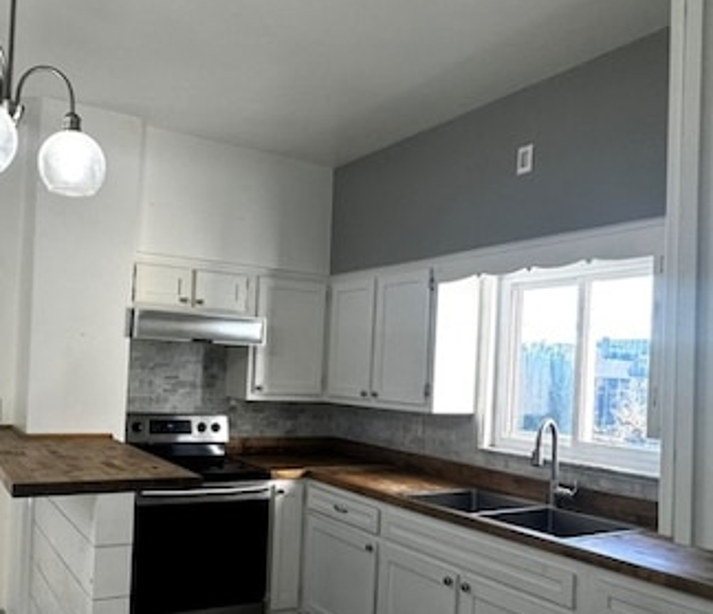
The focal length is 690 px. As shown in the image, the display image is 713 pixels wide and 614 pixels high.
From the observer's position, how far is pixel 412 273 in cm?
356

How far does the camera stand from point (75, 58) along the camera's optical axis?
292 centimetres

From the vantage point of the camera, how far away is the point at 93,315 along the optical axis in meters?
3.43

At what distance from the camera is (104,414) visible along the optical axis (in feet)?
11.2

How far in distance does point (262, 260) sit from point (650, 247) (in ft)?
7.42

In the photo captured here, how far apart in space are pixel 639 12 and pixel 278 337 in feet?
7.92

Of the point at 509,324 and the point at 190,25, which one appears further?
the point at 509,324

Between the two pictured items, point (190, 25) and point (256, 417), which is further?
point (256, 417)

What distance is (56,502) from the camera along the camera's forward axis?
2.53 m

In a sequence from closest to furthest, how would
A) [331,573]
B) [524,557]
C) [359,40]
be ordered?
[524,557] → [359,40] → [331,573]

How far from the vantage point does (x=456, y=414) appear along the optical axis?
344 cm

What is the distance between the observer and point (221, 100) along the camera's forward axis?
337 centimetres

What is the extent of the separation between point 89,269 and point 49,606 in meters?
1.61

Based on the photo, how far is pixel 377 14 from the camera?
8.28 ft

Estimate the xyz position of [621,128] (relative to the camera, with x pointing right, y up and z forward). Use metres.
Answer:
(0.98, 0.65, 2.68)

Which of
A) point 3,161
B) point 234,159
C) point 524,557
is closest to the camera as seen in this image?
point 3,161

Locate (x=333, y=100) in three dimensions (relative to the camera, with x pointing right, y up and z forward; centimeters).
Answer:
(-12, 95, 334)

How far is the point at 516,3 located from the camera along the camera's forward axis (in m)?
2.42

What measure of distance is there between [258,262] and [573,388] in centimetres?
194

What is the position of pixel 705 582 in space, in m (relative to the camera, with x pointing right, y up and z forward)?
(0.90, -0.72, 1.77)

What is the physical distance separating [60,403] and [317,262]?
1.74 m

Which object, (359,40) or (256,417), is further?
(256,417)

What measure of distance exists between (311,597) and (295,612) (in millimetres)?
158
